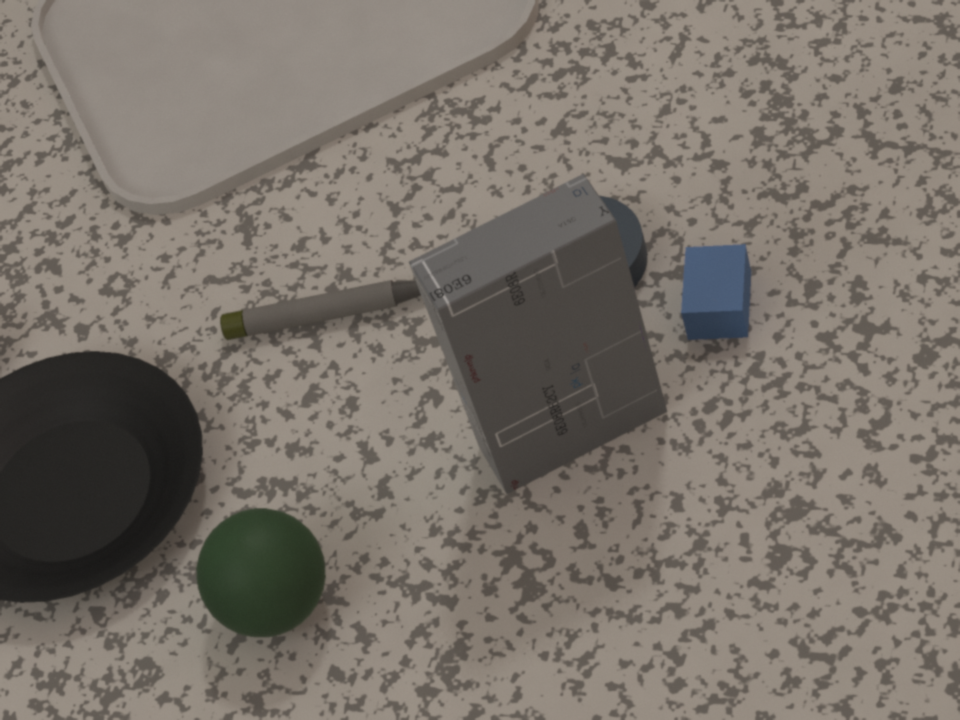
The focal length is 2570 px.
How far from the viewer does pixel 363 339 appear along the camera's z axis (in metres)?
1.446

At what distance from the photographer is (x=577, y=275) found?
1259 mm

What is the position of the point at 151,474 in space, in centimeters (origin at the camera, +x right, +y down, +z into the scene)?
(-18.1, 6.3, 141.6)

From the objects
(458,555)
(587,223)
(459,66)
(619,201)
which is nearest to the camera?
(587,223)

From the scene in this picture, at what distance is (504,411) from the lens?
1.311 m

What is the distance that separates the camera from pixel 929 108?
57.34 inches

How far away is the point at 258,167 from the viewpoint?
152.8 cm

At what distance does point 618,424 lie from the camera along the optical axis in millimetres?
1362

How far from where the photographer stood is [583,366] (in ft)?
4.307

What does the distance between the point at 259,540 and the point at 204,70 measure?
402 mm

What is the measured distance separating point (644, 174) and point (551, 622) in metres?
0.294

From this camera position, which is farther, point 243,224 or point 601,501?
point 243,224

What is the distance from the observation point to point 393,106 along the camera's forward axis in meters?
1.539

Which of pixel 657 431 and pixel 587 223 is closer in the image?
pixel 587 223

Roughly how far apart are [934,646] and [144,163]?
58.0cm

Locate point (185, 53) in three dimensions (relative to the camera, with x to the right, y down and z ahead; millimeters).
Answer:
(-184, -191, 1603)

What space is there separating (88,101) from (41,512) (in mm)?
303
